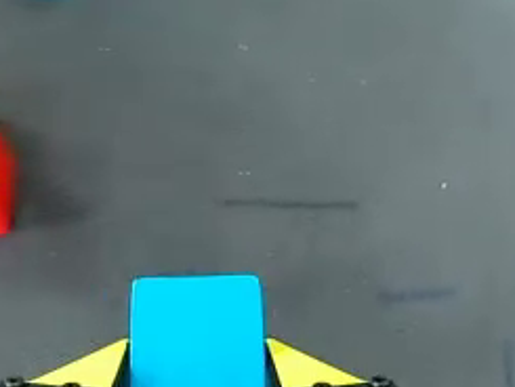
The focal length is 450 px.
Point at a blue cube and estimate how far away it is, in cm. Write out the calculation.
Position in the image: (196, 327)
Opposite edges: (131, 341), (263, 341)
Span in pixels = 263 - 131 = 132 px
True span: about 3.0 cm
Distance from the camera = focal length * true span / span in pixels = 450 * 3.0 / 132 = 10.2 cm
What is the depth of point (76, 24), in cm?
19.3
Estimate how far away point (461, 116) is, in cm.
19.4
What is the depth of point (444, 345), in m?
0.144
